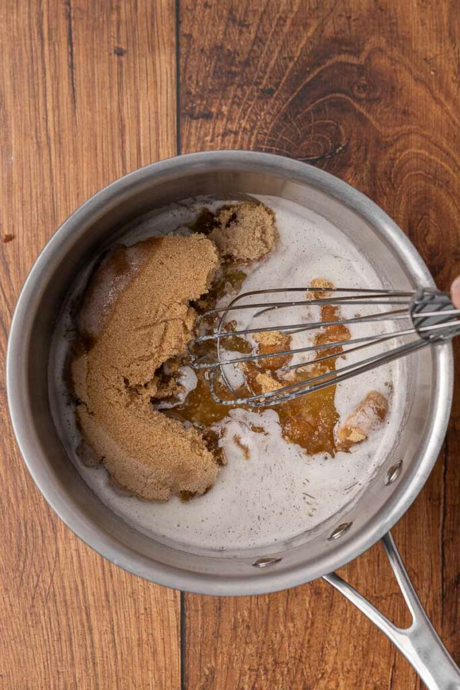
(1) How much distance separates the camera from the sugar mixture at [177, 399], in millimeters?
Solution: 397 mm
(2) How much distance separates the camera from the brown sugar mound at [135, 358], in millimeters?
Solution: 377 mm
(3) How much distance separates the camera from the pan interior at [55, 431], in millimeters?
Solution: 385 mm
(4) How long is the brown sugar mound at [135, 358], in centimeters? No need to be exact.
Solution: 12 cm
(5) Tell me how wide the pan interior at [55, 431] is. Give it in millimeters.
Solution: 201 mm
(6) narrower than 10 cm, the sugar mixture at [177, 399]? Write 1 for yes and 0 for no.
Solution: 0
